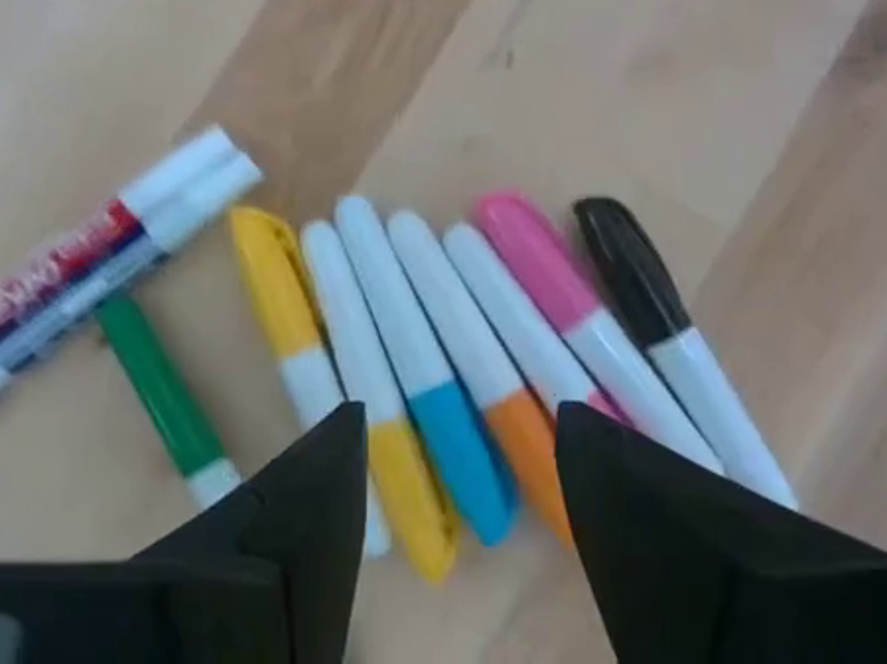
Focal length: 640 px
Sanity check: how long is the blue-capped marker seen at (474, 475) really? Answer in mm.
87 millimetres, roughly.
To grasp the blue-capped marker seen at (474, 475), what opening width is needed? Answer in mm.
Somewhere near 12 millimetres.
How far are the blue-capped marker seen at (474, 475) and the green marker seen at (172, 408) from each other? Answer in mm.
Approximately 73 millimetres.
